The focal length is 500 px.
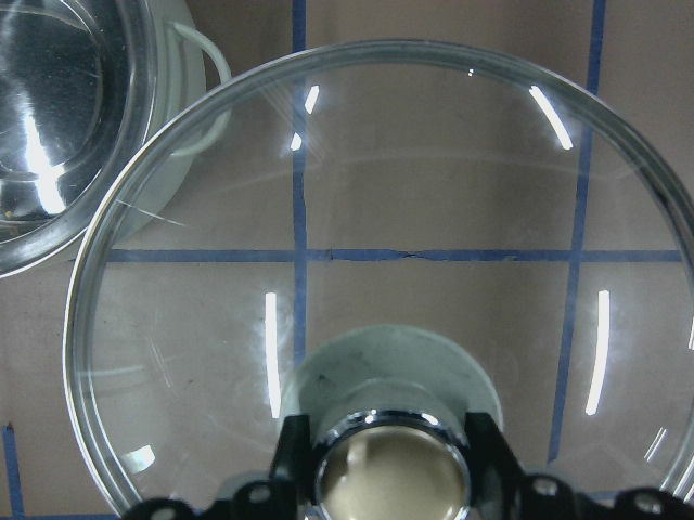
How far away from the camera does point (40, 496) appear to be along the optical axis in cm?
44.0

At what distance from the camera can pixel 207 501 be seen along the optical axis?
0.40 meters

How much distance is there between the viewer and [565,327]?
1.471ft

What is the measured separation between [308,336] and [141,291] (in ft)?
0.46

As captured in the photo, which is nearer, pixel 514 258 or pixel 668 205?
pixel 668 205

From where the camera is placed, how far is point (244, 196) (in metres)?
0.40

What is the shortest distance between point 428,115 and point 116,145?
0.23 m

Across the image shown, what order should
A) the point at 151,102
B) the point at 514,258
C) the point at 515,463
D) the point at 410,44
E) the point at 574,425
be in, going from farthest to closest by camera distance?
1. the point at 574,425
2. the point at 514,258
3. the point at 151,102
4. the point at 410,44
5. the point at 515,463

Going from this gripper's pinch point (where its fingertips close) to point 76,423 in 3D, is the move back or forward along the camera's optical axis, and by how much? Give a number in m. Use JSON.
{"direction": "forward", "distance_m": 0.035}

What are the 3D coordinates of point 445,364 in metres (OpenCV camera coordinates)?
(0.030, 0.033, 0.158)

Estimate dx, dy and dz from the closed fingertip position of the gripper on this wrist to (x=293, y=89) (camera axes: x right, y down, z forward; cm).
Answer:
(-3.4, -12.5, 3.7)

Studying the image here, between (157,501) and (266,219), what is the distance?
0.32 m

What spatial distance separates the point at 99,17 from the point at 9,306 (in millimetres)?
239

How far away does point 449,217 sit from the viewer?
1.381 ft

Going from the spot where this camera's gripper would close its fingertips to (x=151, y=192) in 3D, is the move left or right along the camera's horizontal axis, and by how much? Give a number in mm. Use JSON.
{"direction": "left", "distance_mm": 89}

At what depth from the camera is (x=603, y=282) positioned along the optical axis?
1.452 ft

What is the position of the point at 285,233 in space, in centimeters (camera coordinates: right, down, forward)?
(-5.2, -2.2, 41.3)

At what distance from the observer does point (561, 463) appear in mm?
474

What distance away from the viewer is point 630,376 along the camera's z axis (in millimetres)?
462

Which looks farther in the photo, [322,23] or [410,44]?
[322,23]

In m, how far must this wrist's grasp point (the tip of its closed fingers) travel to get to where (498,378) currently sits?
0.32

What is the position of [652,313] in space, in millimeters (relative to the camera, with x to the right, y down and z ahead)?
(272, 48, 452)

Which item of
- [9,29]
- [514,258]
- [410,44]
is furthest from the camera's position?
[514,258]

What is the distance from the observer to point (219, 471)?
416 millimetres

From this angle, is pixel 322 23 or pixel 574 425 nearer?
pixel 322 23

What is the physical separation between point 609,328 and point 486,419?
1.188 feet

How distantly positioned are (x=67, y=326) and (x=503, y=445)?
0.529ft
